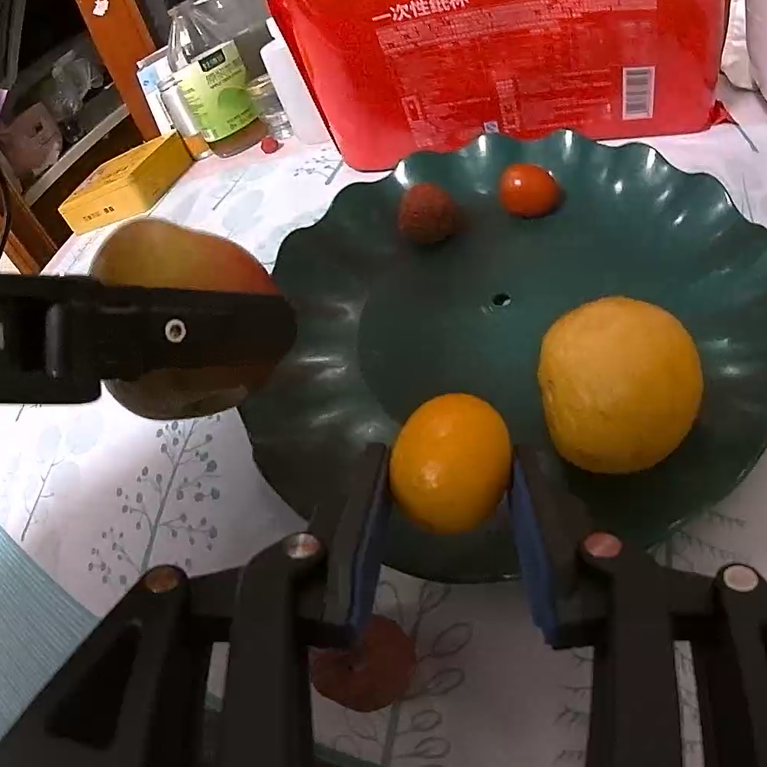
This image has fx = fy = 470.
Find the true width of the small orange at pixel <452, 463>. The width across the small orange at pixel <452, 463> works out to 2.9 cm.
How far back from the lens is the yellow-red apple at pixel <173, 261>? Along the camera's viewing axis, the yellow-red apple at pixel <173, 261> is 10.6 cm out.
Let me know whether the small red-orange fruit at pixel <528, 190> exceeds 2 cm in width. Return a boolean. true
From where this photo was taken, how far away is the dark green scalloped plate at pixel <639, 253>? In camera coordinates, the dark green scalloped plate at pixel <639, 253> has a depth of 20.5 cm.
From this photo, how wide is the lychee at pixel <427, 213>? To grasp the lychee at pixel <427, 213>, the gripper must open about 3.3 cm.
Depth check: which is nearer the camera, the small orange at pixel <452, 463> or the lychee at pixel <427, 213>? Of the small orange at pixel <452, 463> and the lychee at pixel <427, 213>, the lower depth value goes to the small orange.
